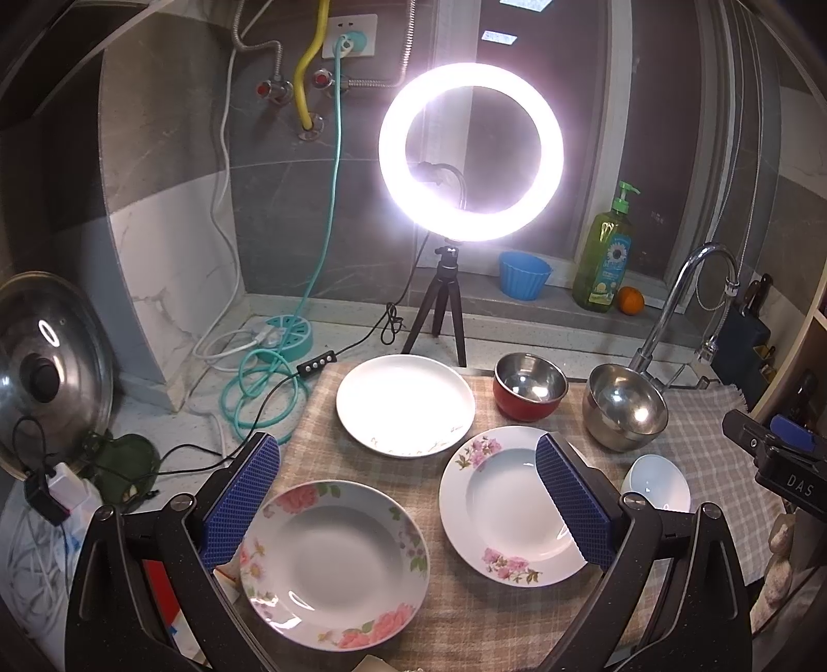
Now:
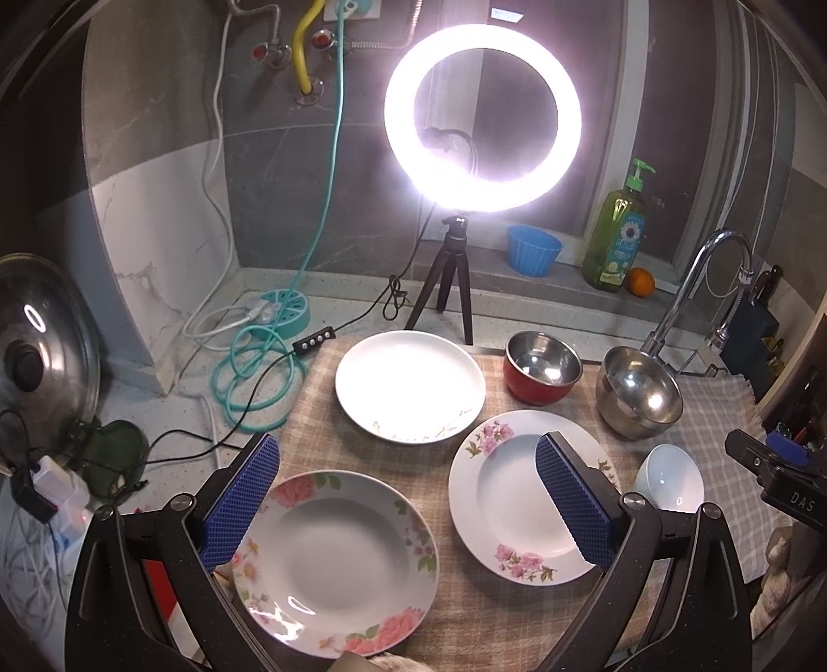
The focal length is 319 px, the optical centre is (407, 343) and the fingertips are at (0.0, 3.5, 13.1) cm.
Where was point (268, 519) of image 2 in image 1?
[274, 524]
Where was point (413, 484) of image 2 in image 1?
[407, 494]
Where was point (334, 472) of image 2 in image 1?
[335, 482]
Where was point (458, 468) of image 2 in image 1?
[449, 480]
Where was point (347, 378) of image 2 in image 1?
[346, 398]
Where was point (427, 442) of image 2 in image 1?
[420, 456]
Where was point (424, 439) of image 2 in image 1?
[418, 453]
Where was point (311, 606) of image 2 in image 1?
[312, 602]
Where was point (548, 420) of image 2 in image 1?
[534, 435]
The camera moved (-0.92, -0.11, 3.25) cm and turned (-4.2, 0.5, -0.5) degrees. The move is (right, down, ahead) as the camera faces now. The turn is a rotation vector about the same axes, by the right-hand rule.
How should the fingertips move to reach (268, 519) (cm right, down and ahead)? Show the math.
Same point in image 1: (274, 524)
Lens distortion: too large to triangulate
Estimated depth ~ 23.1 cm
Right of the camera ~ -12.3 cm
Down from the camera ~ 15.6 cm
From the fingertips = (right, down, depth) - fingertips = (-12.3, 15.6, 23.1) - (0.0, 3.5, 13.1) = (-12.3, 12.1, 10.0) cm
Between the fingers? no
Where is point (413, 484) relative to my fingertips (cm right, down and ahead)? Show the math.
Same point in image 1: (407, 494)
Lens distortion: too large to triangulate
Estimated depth ~ 29.4 cm
Right of the camera ~ 0.5 cm
Down from the camera ~ 13.9 cm
From the fingertips = (right, down, depth) - fingertips = (0.5, 13.9, 29.4) - (0.0, 3.5, 13.1) = (0.5, 10.4, 16.3) cm
Between the fingers? no
